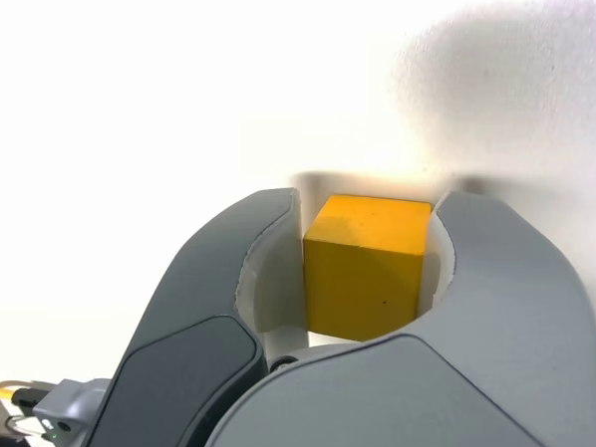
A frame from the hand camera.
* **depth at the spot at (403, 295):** 12.5 centimetres
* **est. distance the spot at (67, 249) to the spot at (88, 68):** 11.5 centimetres
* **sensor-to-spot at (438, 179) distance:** 14.8 centimetres
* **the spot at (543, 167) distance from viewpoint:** 13.5 centimetres
